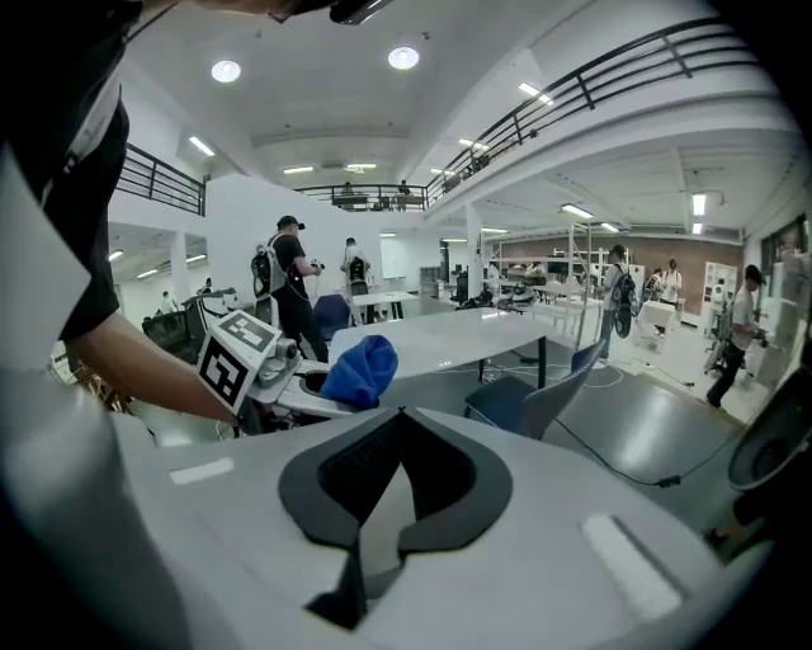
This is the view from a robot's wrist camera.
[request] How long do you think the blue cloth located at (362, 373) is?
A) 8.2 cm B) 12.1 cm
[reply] A) 8.2 cm
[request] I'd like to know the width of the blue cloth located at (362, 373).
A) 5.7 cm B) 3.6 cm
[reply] A) 5.7 cm
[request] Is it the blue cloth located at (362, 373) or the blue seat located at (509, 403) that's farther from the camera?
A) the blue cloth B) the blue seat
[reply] B) the blue seat
